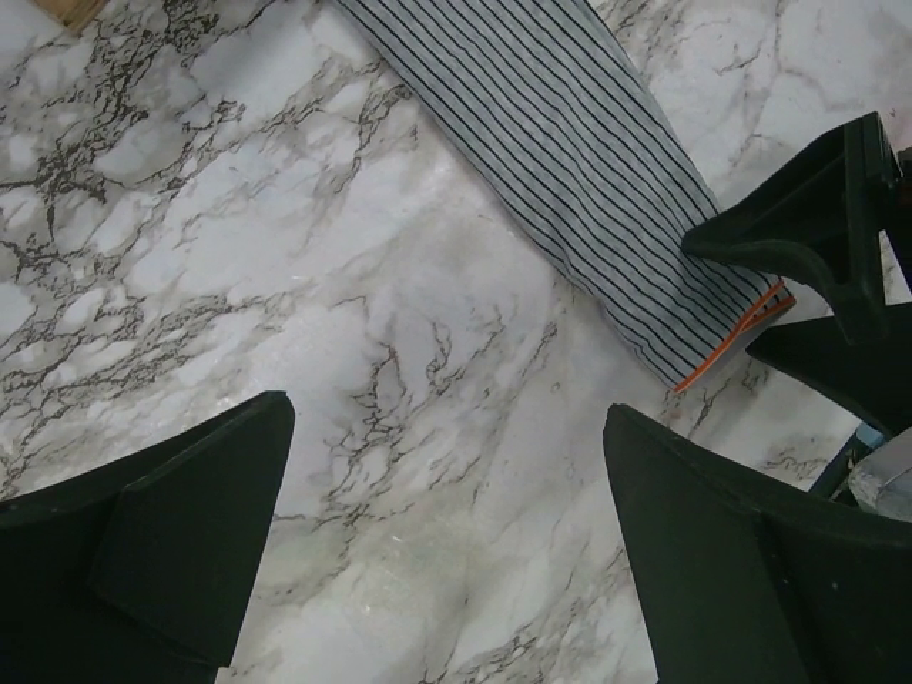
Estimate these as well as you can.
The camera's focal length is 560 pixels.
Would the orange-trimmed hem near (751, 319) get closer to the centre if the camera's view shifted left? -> no
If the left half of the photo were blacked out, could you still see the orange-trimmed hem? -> yes
